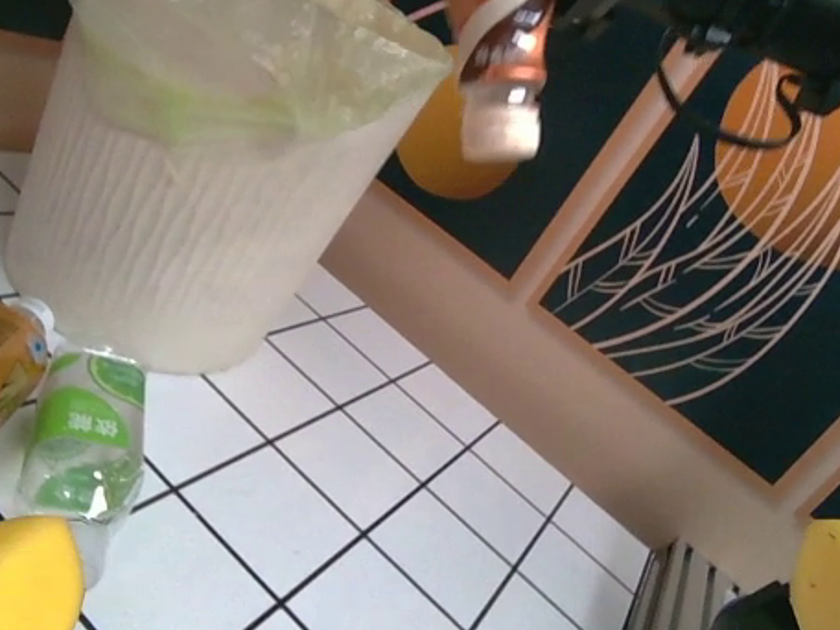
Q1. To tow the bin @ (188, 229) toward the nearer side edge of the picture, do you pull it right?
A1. no

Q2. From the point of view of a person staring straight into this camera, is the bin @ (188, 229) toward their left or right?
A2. right

